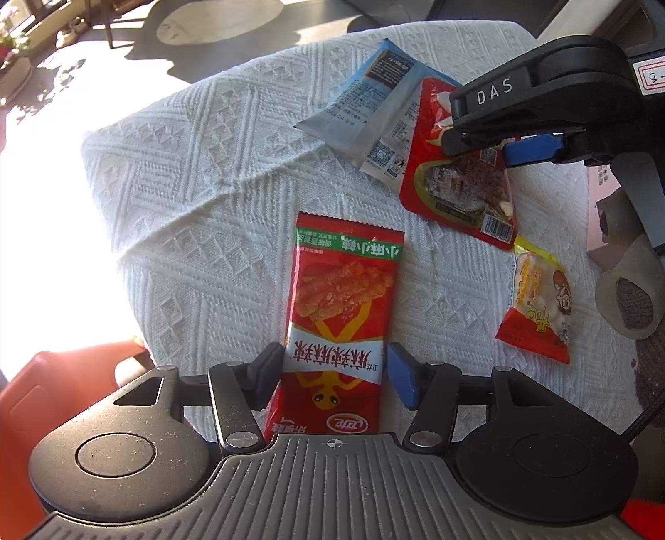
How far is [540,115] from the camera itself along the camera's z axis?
0.304 feet

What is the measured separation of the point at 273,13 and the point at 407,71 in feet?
3.957

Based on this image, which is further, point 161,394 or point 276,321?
point 276,321

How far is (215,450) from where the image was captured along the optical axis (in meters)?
0.058

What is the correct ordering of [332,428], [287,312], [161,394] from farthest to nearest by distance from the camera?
[287,312] > [332,428] > [161,394]

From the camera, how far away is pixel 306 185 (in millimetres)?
187

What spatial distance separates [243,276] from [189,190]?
67mm

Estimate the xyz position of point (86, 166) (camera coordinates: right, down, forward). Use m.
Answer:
(-0.185, -0.081, 0.167)

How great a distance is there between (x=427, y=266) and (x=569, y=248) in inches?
5.97

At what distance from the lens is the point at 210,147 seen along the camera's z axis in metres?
0.181

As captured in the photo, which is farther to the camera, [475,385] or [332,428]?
[332,428]

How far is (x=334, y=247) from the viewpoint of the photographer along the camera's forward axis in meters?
0.154

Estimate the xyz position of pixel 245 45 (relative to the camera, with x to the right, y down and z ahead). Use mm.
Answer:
(-320, -826, 861)

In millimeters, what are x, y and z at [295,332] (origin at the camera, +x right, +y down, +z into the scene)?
(-18, 27, 145)

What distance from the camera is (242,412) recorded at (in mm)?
73

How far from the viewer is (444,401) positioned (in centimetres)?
7.8

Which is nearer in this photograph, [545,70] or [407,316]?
[545,70]

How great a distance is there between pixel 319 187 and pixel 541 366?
0.205 meters

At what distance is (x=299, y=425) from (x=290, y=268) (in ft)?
0.280

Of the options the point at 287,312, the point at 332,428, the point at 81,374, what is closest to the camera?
the point at 332,428

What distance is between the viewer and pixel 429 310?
18.2cm

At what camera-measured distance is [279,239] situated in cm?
17.7

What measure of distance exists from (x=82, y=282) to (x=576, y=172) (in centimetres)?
106.7
